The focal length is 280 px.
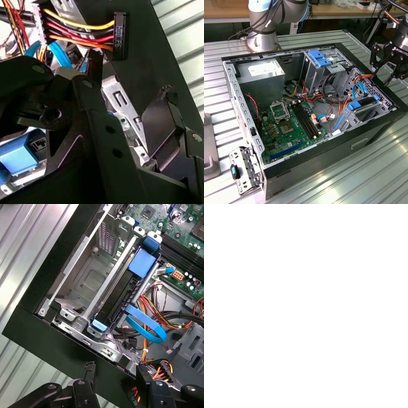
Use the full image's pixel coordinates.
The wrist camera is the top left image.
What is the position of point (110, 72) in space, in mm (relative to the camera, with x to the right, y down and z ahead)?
(5, -18, 174)

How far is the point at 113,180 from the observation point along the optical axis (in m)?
0.071

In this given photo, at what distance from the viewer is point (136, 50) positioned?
0.527ft

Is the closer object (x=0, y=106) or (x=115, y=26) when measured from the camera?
(x=0, y=106)

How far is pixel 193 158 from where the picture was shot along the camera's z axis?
98 millimetres

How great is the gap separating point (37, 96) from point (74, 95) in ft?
0.046

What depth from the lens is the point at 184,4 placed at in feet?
1.035

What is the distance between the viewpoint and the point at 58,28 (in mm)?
155

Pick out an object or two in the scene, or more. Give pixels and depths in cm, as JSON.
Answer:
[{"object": "loose power plug", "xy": [119, 30], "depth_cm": 14.0}]

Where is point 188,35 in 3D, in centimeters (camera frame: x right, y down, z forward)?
(10.6, -8.1, 33.3)

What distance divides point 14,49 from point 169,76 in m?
0.213

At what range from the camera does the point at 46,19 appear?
0.515 feet

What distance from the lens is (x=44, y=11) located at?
154 millimetres

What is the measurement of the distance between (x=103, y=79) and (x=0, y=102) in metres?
0.097

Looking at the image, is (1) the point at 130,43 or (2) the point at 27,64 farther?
(1) the point at 130,43

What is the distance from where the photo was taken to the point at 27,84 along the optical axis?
9.8cm

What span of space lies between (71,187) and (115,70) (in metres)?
0.105

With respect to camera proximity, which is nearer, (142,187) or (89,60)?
(142,187)
